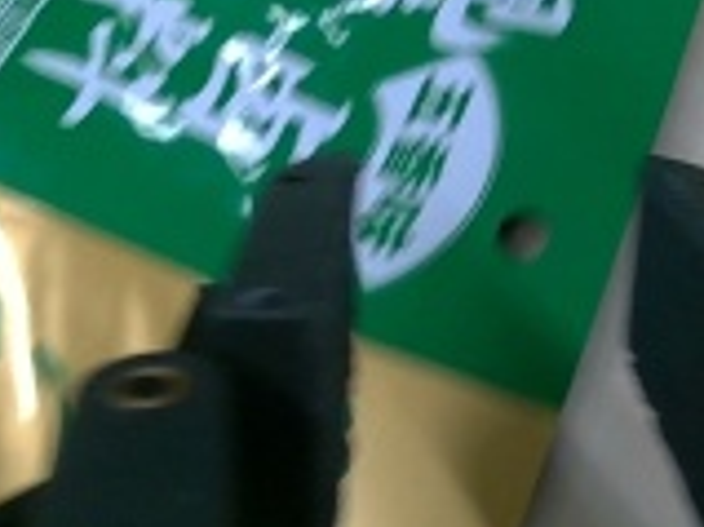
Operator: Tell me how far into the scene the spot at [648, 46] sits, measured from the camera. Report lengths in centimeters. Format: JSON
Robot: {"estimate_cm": 15.0}
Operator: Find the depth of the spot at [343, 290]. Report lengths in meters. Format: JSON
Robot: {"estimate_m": 0.079}
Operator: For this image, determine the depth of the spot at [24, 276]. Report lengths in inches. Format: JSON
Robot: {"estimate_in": 5.8}
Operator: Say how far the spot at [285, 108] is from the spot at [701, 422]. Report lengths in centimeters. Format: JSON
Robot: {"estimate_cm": 8.9}
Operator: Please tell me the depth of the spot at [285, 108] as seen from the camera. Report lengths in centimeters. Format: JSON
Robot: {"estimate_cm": 15.2}
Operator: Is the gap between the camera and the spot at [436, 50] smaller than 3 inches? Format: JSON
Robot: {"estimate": false}
